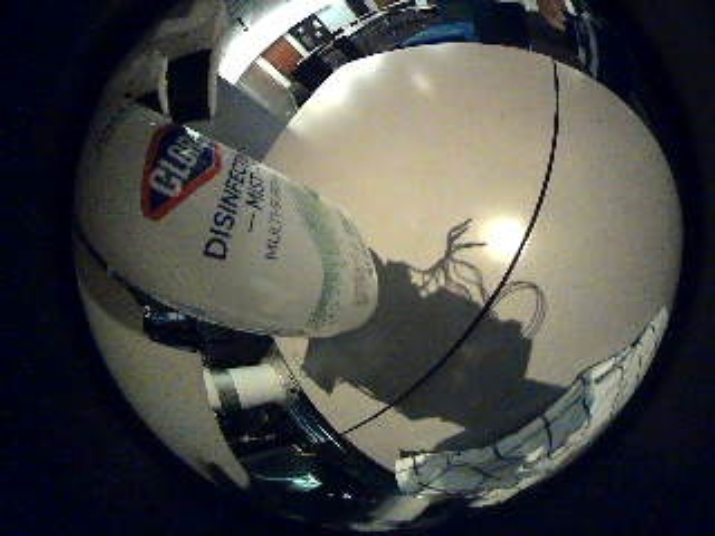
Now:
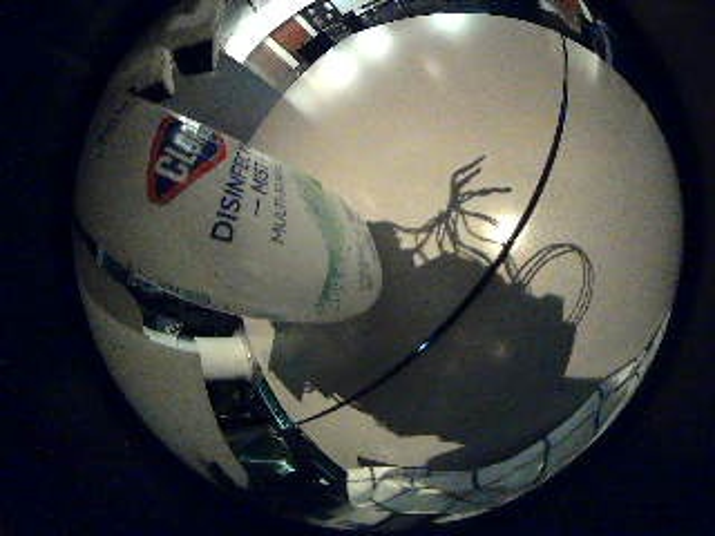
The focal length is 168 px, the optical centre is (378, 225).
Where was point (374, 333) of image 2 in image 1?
[397, 346]
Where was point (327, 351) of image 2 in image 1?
[360, 364]
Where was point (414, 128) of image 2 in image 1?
[416, 185]
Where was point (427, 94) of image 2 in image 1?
[425, 149]
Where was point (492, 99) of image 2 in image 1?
[481, 156]
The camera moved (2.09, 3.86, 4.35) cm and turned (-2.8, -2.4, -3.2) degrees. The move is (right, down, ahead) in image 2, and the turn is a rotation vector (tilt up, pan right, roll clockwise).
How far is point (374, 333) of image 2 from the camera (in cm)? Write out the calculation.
In image 1: (397, 346)
Lens distortion: too large to triangulate
Estimated depth ≈ 10.6 cm
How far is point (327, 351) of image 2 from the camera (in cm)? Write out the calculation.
In image 1: (360, 364)
Lens distortion: too large to triangulate
Estimated depth ≈ 11.8 cm
